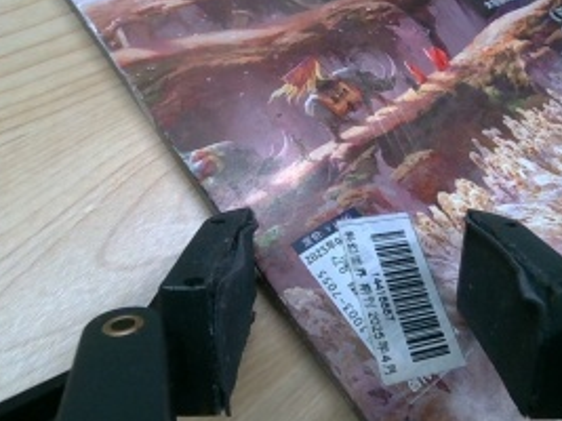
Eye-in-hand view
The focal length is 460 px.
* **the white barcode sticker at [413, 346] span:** 3.6 centimeters.
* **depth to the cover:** 13.8 centimeters.
